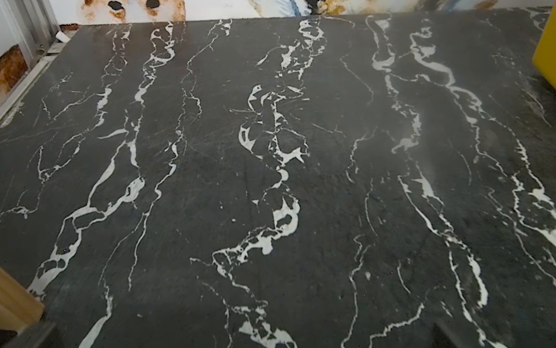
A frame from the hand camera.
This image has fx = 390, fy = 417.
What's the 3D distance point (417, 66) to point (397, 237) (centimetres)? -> It comes to 17.7 cm.
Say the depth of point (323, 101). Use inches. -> Around 12.5 in.
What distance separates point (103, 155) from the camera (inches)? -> Looks like 11.1 in.
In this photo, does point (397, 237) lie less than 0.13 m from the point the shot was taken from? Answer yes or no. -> No
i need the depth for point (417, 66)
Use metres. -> It's roughly 0.347 m from the lens.
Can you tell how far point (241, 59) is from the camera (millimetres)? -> Its depth is about 365 mm.
